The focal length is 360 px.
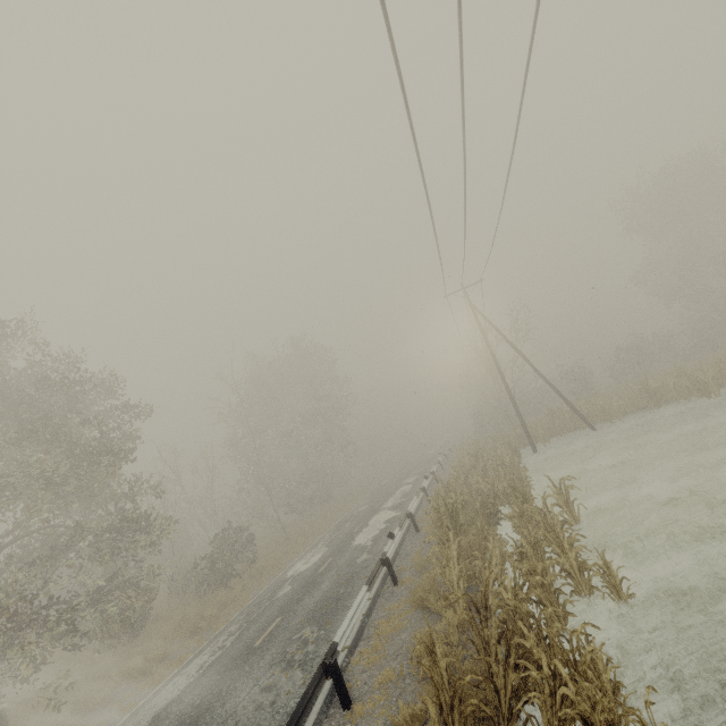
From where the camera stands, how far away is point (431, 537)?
977 cm

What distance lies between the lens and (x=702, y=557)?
811 cm

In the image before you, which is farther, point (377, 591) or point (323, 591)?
point (323, 591)

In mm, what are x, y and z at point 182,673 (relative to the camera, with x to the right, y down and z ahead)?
(-5884, 10089, 11805)

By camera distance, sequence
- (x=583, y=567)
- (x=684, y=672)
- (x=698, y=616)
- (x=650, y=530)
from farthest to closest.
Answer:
(x=650, y=530), (x=583, y=567), (x=698, y=616), (x=684, y=672)

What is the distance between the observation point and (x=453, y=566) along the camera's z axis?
886 centimetres

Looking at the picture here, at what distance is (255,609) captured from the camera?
14.9 metres

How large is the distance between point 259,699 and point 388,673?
329 centimetres

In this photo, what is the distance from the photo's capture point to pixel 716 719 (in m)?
4.87

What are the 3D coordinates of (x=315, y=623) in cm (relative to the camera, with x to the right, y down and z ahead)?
(-144, 797, 1111)

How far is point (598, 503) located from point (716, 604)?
6.71m

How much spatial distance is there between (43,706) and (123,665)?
2.95 metres

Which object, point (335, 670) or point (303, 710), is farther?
point (335, 670)

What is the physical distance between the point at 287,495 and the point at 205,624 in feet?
58.7

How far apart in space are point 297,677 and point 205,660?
5345mm

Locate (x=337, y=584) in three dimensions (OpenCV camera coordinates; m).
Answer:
(-0.96, 8.31, 13.61)

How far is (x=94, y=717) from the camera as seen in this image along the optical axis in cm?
1184

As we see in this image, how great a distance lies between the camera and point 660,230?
34062mm

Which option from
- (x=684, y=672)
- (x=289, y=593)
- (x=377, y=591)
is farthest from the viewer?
(x=289, y=593)

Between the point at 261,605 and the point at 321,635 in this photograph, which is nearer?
the point at 321,635

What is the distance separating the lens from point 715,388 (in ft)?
60.6
